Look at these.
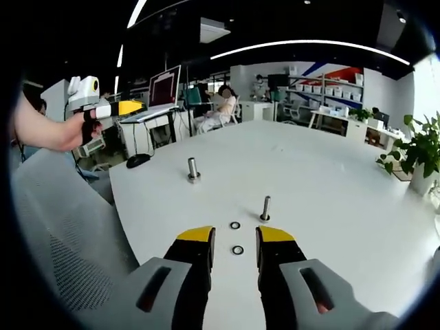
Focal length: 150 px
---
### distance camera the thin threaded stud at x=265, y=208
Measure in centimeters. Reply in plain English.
The distance from the camera to the thin threaded stud at x=265, y=208 is 23.3 cm.

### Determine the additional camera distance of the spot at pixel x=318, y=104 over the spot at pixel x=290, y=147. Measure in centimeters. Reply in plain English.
Along the optical axis, the spot at pixel x=318, y=104 is offset behind the spot at pixel x=290, y=147 by 330.8 cm.

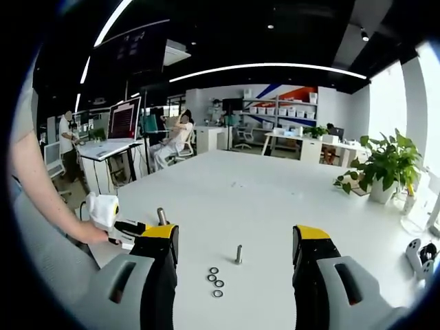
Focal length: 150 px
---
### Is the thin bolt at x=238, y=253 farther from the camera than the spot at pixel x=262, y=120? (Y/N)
N

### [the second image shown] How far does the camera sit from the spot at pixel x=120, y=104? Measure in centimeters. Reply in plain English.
Measured from the camera, the spot at pixel x=120, y=104 is 70.9 cm away.

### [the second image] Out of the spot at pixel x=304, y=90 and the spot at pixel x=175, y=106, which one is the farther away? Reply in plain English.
From the camera's viewpoint, the farther of the spot at pixel x=304, y=90 and the spot at pixel x=175, y=106 is the spot at pixel x=175, y=106.

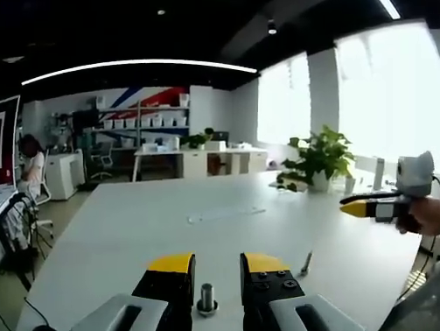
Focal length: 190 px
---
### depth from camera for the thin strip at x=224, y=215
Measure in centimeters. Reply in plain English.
Relative to the camera, the thin strip at x=224, y=215 sits at a depth of 63.2 cm.

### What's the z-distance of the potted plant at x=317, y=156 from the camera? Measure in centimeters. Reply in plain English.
The distance from the camera to the potted plant at x=317, y=156 is 84.3 cm.

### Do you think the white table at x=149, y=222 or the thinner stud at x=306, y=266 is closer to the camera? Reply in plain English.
Looking at the white table at x=149, y=222 and the thinner stud at x=306, y=266, what sits nearer the lens is the thinner stud.

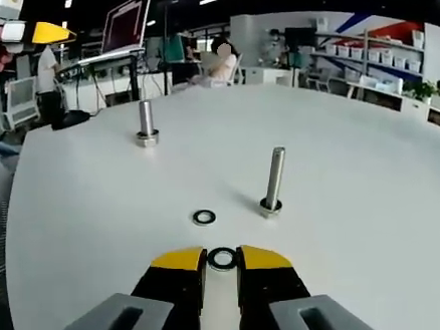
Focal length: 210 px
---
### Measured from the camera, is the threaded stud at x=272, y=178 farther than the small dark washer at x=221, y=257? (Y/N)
Y

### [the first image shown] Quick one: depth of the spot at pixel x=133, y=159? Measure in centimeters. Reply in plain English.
The spot at pixel x=133, y=159 is at a depth of 46.8 cm.

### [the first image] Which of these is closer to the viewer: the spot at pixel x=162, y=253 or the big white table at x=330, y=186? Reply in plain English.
Comparing the spot at pixel x=162, y=253 and the big white table at x=330, y=186, the smaller distance from the camera belongs to the spot at pixel x=162, y=253.

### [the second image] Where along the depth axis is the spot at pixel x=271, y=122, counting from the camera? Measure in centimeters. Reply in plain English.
The spot at pixel x=271, y=122 has a depth from the camera of 535.7 cm.

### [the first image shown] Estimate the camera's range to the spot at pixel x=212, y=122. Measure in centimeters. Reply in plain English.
The camera sees the spot at pixel x=212, y=122 at a depth of 214.7 cm.

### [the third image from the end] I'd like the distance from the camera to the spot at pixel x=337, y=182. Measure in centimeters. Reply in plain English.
The photo places the spot at pixel x=337, y=182 at a depth of 56.4 cm.

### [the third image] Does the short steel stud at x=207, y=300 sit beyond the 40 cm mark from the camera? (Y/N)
N

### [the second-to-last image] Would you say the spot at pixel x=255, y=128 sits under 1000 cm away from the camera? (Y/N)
Y

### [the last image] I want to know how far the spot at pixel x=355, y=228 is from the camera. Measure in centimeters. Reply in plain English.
The estimated depth of the spot at pixel x=355, y=228 from the camera is 14.6 cm.

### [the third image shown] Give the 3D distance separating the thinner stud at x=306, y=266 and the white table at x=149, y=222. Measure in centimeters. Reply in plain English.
Between the thinner stud at x=306, y=266 and the white table at x=149, y=222, the distance is 47.3 cm.

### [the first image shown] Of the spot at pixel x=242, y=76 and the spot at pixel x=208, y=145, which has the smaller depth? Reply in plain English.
Out of the spot at pixel x=242, y=76 and the spot at pixel x=208, y=145, closest to the camera is the spot at pixel x=208, y=145.

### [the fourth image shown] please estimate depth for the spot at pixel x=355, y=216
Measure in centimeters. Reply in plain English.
The spot at pixel x=355, y=216 sits 16.0 cm from the camera.

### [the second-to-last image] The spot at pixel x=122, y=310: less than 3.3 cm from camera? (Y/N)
N

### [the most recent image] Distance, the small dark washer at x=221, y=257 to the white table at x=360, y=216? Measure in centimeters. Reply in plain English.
The Euclidean distance from the small dark washer at x=221, y=257 to the white table at x=360, y=216 measures 13.2 cm.

